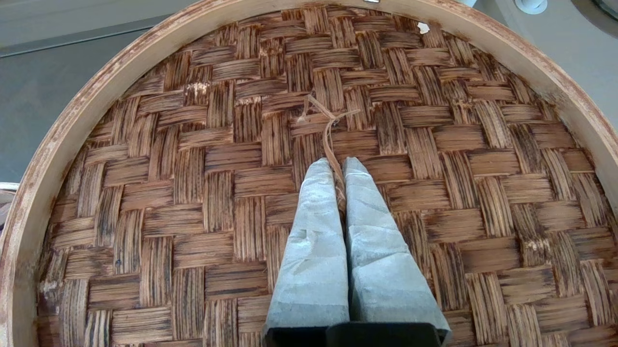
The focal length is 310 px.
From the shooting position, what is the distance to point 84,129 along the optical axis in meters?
0.15

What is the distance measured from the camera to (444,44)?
0.519ft

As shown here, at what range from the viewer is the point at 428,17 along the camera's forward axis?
160 millimetres

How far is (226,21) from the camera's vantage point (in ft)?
0.54

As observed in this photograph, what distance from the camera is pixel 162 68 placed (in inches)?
6.36

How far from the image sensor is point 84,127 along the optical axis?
0.479 feet

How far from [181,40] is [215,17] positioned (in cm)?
2.1

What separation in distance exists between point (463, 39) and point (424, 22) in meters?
0.02

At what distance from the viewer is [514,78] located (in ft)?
0.49

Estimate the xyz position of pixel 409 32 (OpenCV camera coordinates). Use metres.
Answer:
(0.051, -0.074, 0.160)

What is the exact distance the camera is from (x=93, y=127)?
0.489 ft

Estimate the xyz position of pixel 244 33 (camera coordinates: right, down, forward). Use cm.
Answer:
(-3.6, -7.6, 16.7)

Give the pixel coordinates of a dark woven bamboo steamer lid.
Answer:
(434, 145)
